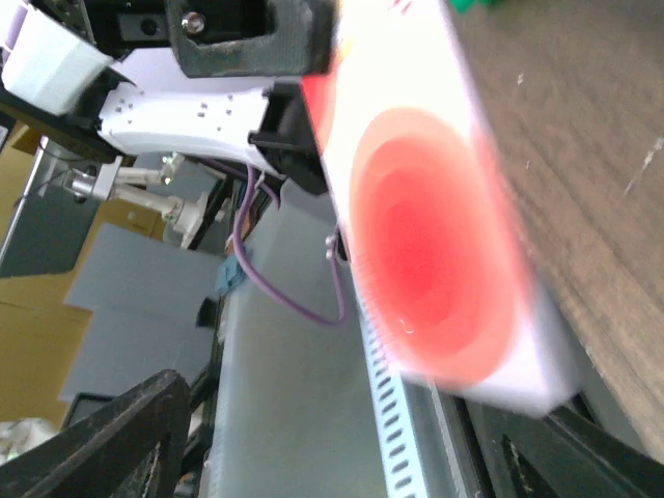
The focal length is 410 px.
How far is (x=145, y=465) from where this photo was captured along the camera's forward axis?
0.264 feet

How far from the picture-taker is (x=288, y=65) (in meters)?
0.10

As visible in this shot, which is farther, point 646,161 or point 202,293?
point 202,293

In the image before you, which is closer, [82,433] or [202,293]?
[82,433]

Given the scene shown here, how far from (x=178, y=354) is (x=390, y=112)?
3407mm

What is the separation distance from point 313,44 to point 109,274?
11.520ft

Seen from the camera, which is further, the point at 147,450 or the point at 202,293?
the point at 202,293

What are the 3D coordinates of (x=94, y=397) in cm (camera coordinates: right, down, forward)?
(-135.1, 85.6, 230.3)

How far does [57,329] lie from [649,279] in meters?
3.47

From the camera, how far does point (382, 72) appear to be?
7.8cm

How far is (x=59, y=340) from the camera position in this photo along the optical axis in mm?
2871

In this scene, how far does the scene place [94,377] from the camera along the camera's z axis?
2841 millimetres

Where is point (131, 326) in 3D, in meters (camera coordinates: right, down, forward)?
(-1.516, 0.590, 3.069)

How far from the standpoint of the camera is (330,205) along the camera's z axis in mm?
560

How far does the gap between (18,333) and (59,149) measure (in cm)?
273.0

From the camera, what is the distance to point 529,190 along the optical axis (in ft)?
0.93

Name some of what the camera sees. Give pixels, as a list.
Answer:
- pale credit card (436, 239)

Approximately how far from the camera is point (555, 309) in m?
0.24
